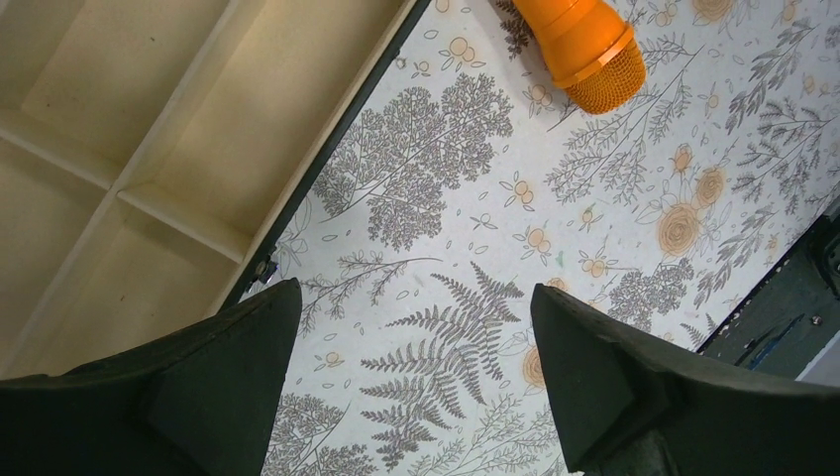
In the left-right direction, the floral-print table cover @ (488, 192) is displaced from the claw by 1.8 in right.
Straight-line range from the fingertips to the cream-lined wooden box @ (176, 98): 5.1 in.
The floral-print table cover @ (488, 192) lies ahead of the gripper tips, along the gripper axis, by 4.7 in.
